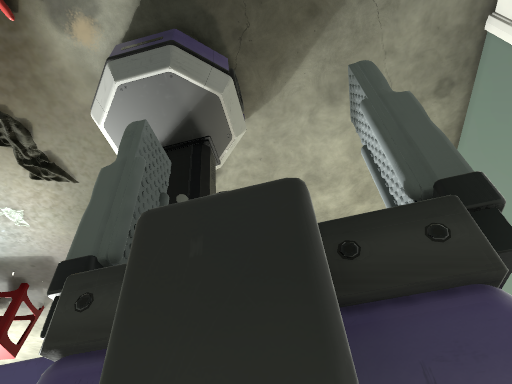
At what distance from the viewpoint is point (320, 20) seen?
115.5 cm

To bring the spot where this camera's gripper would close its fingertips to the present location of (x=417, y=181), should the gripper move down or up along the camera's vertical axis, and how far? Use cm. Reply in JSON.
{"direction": "down", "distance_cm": 3.2}

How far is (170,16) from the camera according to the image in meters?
1.102

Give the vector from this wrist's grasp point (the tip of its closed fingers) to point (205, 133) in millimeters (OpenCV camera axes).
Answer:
(-171, -166, 982)

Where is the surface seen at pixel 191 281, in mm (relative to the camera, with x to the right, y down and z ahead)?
(-9, 13, 47)

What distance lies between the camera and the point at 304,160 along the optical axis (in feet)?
5.197

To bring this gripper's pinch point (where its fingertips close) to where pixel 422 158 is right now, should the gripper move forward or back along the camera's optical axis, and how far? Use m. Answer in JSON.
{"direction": "back", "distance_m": 0.062}

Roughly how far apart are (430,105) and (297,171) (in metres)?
0.647

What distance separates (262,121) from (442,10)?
0.758 metres

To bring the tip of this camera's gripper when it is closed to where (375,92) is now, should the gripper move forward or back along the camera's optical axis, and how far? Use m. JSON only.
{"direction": "back", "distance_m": 0.034}

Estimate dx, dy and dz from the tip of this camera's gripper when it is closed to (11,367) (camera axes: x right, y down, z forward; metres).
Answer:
(-0.361, 0.295, 0.338)

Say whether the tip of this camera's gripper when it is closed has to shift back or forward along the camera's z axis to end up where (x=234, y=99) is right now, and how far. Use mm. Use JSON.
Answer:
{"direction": "forward", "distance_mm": 954}

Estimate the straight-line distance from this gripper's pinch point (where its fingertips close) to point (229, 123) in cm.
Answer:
98.8

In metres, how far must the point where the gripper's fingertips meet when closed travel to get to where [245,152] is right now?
1.373

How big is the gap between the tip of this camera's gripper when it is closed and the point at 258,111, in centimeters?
126.0

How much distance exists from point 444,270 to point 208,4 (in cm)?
122.0

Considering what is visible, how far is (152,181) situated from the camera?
14.2 centimetres

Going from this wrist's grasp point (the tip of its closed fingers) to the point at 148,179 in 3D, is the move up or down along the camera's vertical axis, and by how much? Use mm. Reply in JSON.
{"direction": "down", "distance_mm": 29}

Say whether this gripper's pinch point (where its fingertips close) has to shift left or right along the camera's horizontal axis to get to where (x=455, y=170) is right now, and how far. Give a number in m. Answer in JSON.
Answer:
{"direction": "right", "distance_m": 0.055}

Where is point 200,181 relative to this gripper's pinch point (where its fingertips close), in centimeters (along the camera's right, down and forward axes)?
(-16.5, 0.3, 84.3)
